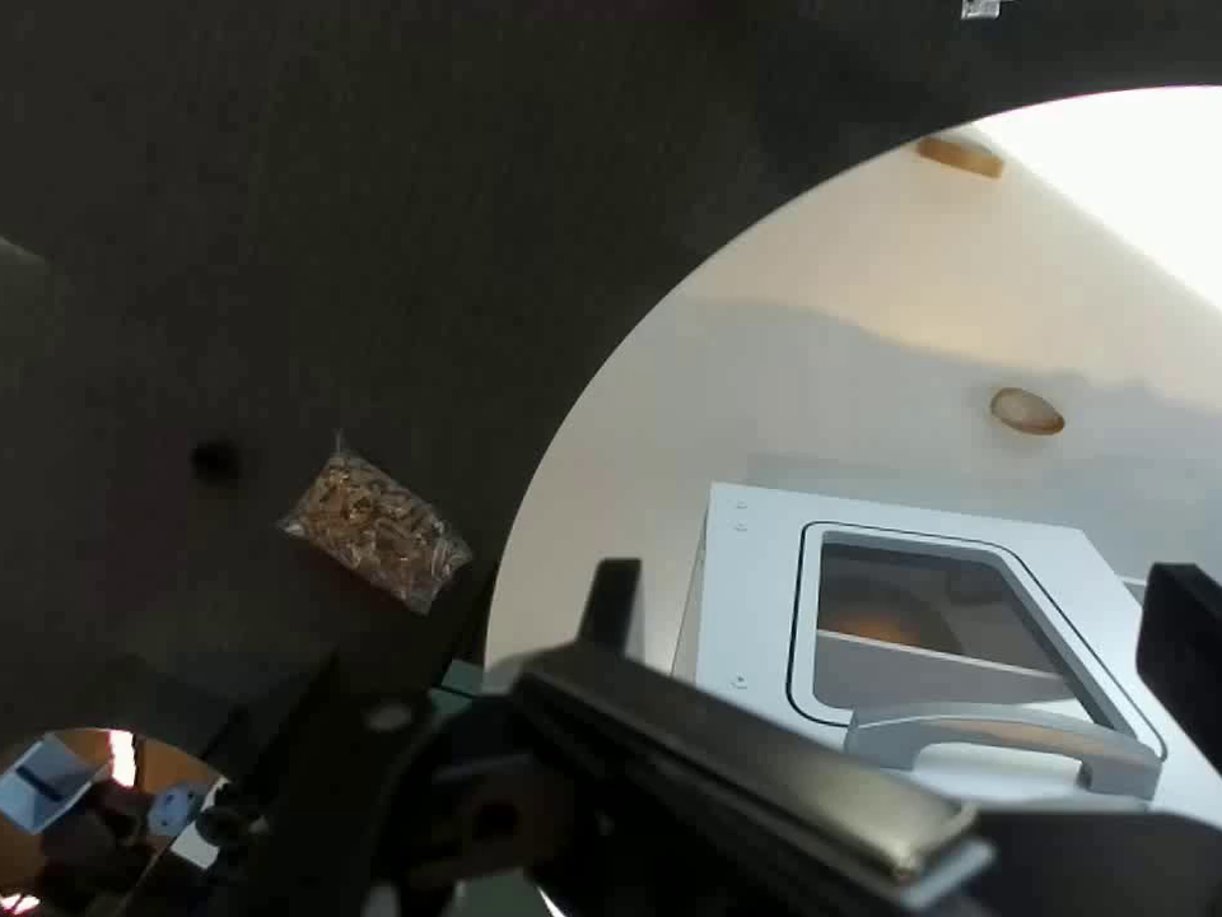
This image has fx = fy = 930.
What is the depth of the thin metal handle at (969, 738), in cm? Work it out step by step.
Real size ≈ 12.5 cm
Opposite edges: (849, 724), (1160, 762)
Size in pixels = √((1160 − 849)² + (762 − 724)²) = 313 px
Distance from the camera = focal length × real size / size in pixels = 930 × 12.5 / 313 = 37.1 cm
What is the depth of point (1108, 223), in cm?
61.4
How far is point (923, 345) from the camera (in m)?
0.646
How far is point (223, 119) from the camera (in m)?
1.275
